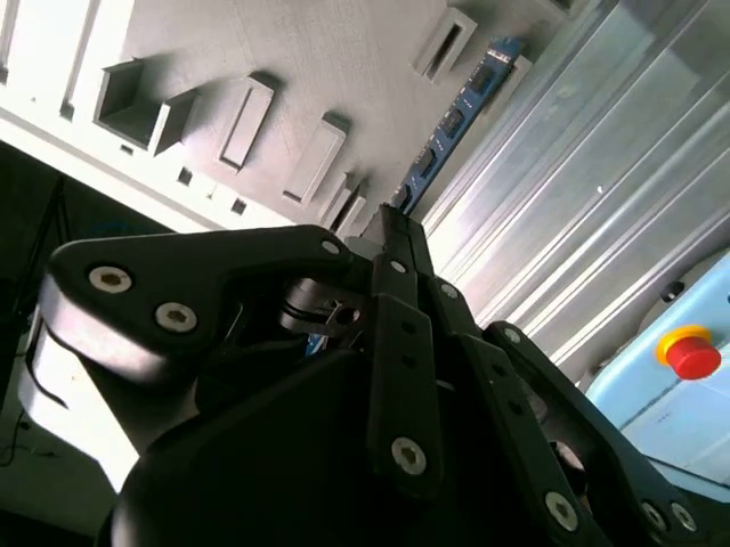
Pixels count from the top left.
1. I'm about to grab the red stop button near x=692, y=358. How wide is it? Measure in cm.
approximately 2.9 centimeters
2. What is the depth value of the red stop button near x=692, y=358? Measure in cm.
approximately 29.0 centimeters
